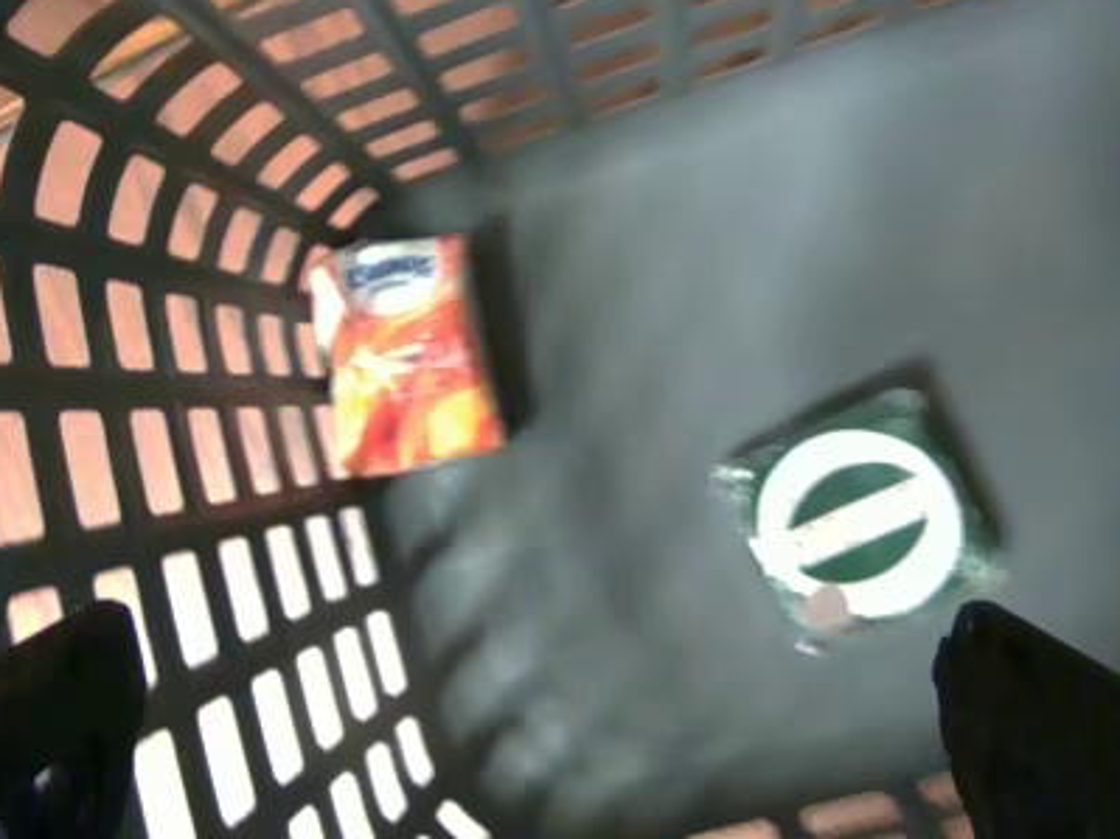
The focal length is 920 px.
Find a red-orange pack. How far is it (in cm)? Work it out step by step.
Pixel: (416, 416)
Endpoints: (381, 243), (425, 463)
Size in the image = √((425 − 381)² + (463 − 243)²) = 224 px
True size ≈ 7.3 cm
Distance from the camera = focal length × true size / size in the image = 920 × 7.3 / 224 = 30.0 cm
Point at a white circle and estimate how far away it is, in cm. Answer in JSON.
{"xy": [846, 447], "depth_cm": 28.2}
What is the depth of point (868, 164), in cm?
30.8
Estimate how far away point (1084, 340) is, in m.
0.294
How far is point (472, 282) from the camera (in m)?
0.327
